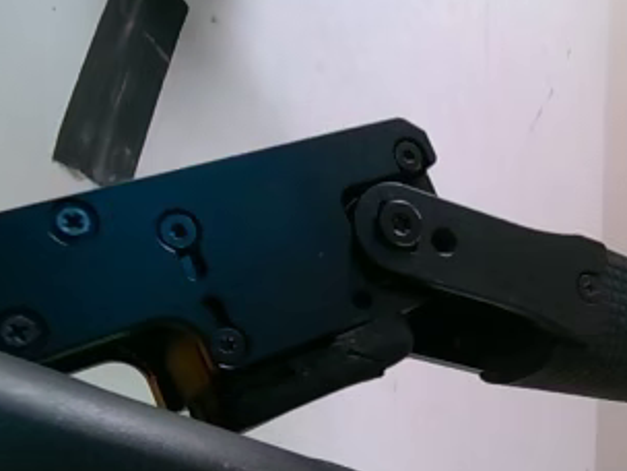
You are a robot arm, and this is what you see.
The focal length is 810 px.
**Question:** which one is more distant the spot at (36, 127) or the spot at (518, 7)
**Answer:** spot at (518, 7)

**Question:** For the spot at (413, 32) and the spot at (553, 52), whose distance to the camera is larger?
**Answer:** spot at (553, 52)

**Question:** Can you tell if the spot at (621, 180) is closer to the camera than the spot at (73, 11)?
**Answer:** Nope.

